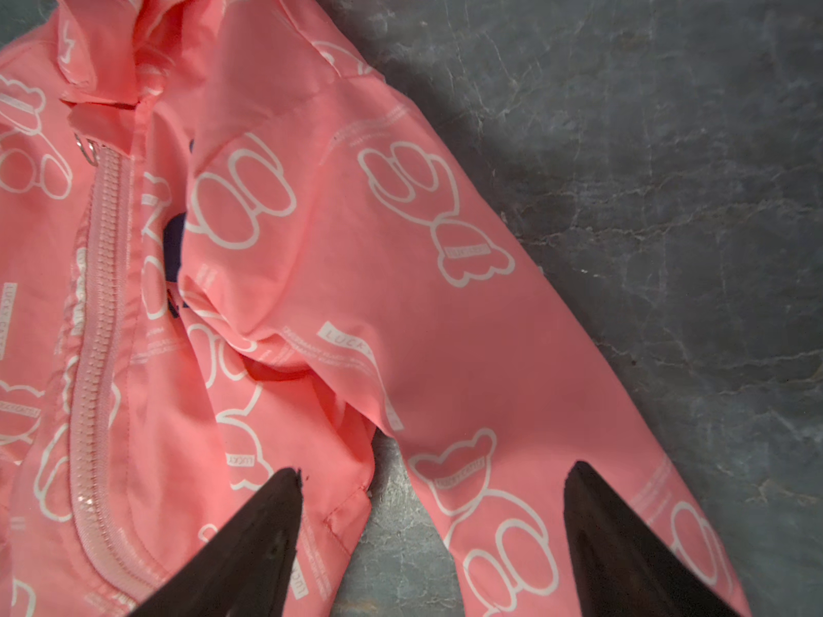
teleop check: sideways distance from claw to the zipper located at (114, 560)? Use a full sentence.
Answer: The lateral shift required before the jaws line up with the zipper located at (114, 560) is 5.6 in to the left.
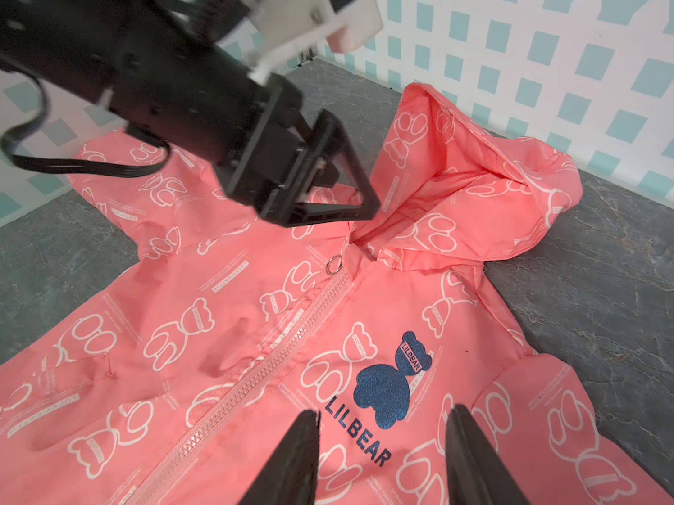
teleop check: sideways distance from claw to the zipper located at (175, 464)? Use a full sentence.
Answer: The lateral shift required before the jaws line up with the zipper located at (175, 464) is 5.9 in to the left.
